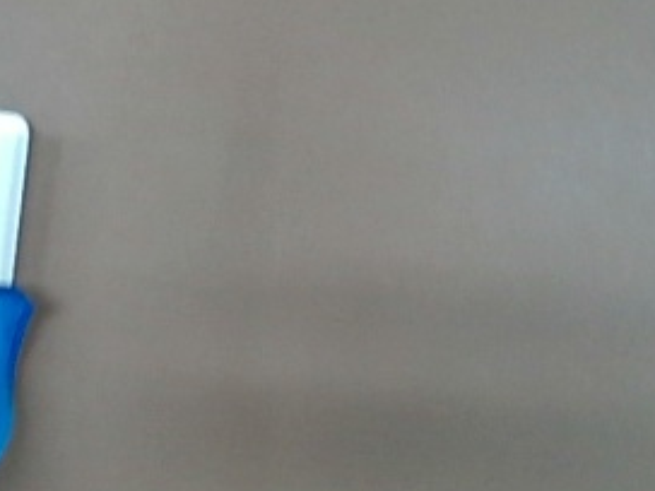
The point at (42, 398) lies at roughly 543 mm from the camera.
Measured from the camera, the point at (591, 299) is 614 mm away.
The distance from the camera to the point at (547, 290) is 607 mm.
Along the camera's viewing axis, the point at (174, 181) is 552 mm out.
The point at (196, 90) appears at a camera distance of 552 mm.
